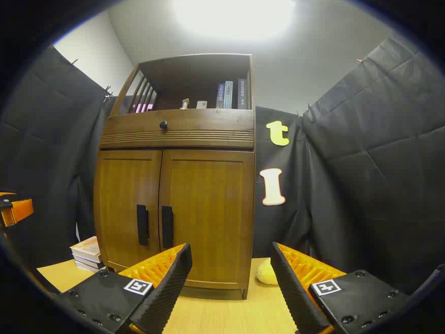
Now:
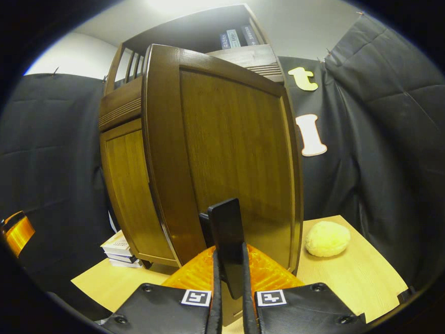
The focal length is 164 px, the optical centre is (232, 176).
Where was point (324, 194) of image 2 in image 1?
[278, 238]
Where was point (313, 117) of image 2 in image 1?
[277, 171]
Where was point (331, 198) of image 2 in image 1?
[285, 241]
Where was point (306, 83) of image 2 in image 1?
[279, 137]
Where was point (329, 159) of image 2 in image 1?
[286, 208]
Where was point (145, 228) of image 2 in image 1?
[121, 243]
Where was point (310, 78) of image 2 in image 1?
[284, 133]
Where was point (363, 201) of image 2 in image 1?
[313, 245]
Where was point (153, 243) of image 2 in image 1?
[125, 255]
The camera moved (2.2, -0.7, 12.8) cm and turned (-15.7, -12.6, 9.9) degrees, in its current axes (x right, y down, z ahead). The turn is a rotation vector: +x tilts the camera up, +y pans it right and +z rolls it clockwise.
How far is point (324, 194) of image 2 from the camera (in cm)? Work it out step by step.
In image 1: (278, 238)
Lens distortion: too large to triangulate
Depth by eye ≈ 108.5 cm
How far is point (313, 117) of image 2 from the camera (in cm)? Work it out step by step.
In image 1: (277, 171)
Lens distortion: too large to triangulate
Depth by eye ≈ 101.4 cm
